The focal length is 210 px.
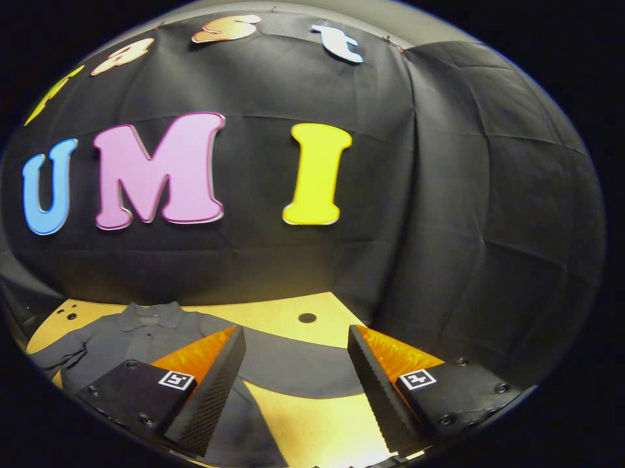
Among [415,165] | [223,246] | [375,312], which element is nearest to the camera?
[223,246]

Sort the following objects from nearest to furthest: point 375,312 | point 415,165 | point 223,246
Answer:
1. point 223,246
2. point 415,165
3. point 375,312

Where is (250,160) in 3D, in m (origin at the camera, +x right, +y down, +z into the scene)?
(-0.154, -0.215, 0.485)

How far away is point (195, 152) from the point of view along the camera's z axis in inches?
16.11

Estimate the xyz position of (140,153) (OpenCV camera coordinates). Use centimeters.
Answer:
(-40.7, -22.8, 33.9)

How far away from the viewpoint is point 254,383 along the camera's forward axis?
311 millimetres

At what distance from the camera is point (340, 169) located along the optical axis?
0.609m

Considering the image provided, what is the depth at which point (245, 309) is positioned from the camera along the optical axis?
1.968 ft

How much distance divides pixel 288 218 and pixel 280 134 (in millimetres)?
269

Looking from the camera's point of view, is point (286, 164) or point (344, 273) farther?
point (344, 273)

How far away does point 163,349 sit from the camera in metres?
0.299

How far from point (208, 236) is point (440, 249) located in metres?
0.723

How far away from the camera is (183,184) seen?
423mm

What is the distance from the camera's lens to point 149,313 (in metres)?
0.421

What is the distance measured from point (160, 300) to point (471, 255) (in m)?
1.000

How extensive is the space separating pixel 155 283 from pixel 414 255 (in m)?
0.853

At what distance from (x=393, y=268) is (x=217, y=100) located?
2.887 ft

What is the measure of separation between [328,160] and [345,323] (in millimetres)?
549

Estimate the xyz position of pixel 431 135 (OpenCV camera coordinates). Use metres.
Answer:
(0.465, -0.425, 0.619)

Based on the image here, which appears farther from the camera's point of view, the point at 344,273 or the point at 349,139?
the point at 344,273

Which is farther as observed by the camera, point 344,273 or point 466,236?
point 344,273

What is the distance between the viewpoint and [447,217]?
604 millimetres

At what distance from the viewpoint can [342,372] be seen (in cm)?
35.8
